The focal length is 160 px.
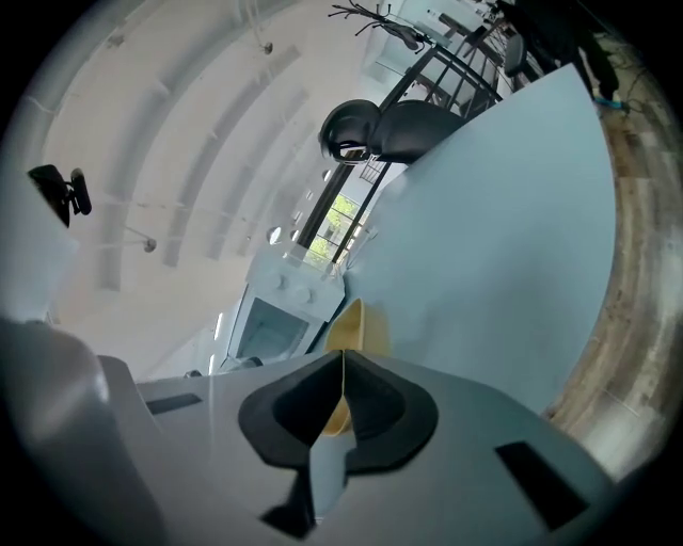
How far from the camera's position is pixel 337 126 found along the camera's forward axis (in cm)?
35.8

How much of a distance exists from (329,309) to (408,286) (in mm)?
242

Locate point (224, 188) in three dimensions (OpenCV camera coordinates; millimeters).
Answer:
(-2889, -2052, 3111)

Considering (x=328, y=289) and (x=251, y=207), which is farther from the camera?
(x=251, y=207)

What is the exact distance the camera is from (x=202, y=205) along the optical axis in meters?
2.745

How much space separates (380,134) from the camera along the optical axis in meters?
0.352

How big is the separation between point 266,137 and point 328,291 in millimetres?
5005

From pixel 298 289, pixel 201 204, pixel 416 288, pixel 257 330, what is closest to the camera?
pixel 416 288

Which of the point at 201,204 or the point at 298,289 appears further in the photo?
the point at 201,204

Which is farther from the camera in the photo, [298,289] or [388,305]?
[298,289]

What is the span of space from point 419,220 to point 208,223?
15.387 ft

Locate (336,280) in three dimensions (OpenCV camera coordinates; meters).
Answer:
(-0.022, 0.023, 0.456)

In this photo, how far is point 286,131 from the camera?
367.3cm

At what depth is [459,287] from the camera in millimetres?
129

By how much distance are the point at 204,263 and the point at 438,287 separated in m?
5.089

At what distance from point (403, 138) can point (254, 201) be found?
5.307 meters

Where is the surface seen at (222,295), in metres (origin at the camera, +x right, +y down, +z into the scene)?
(-2.829, 0.531, 3.217)

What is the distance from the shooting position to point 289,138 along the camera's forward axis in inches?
155.12

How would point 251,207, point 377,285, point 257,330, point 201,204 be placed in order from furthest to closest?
point 251,207
point 201,204
point 257,330
point 377,285

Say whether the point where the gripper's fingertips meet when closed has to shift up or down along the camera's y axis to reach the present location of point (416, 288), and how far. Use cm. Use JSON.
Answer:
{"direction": "up", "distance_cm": 3.4}

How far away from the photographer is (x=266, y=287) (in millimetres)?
377

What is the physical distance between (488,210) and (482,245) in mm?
45

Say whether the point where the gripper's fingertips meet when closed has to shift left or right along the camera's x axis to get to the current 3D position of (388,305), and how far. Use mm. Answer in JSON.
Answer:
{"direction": "right", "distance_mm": 71}

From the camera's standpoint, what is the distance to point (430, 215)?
0.236 meters

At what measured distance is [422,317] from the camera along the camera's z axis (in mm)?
156

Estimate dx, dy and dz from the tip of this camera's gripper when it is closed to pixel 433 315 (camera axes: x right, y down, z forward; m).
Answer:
(0.093, -0.012, 0.036)

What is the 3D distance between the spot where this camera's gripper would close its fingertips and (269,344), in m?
0.686
